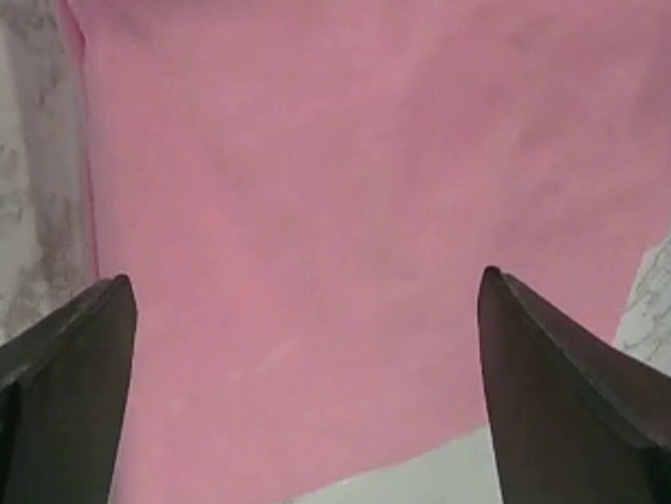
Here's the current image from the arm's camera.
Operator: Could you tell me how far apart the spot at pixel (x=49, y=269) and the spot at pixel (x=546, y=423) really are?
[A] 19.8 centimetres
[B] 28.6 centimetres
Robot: A
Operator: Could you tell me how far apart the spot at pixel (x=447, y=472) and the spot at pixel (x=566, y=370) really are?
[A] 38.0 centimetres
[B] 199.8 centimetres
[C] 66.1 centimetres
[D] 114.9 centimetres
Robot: A
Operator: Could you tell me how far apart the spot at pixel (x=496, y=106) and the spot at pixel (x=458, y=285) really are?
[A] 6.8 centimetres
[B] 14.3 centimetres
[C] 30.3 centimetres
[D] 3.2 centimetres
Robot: A
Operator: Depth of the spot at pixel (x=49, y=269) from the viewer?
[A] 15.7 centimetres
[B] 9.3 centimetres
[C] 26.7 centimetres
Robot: C
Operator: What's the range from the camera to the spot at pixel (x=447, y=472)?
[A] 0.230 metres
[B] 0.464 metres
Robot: B
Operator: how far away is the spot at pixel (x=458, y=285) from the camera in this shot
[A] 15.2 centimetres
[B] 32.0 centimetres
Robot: B
